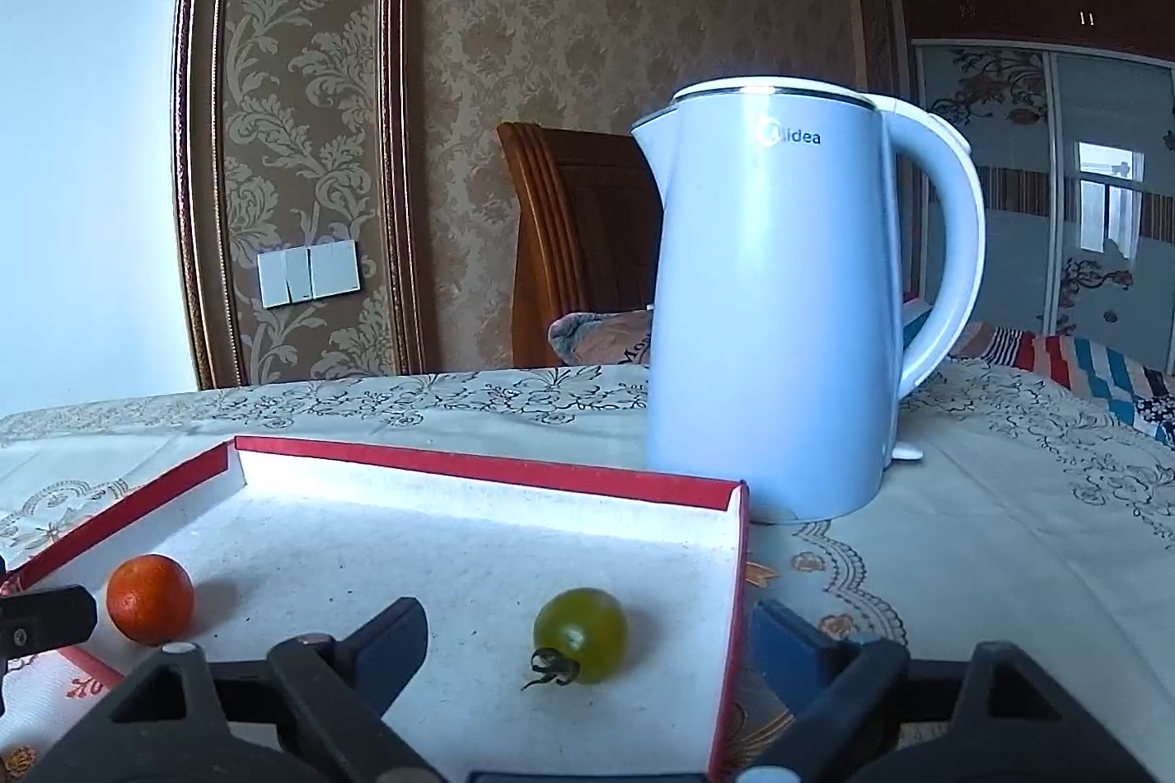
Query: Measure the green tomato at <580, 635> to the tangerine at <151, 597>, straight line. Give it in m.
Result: approx. 0.182 metres
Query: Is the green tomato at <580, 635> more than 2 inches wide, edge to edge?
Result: no
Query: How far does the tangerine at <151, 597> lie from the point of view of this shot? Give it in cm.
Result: approx. 20.6 centimetres
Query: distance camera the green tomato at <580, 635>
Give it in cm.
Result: approx. 19.5 centimetres
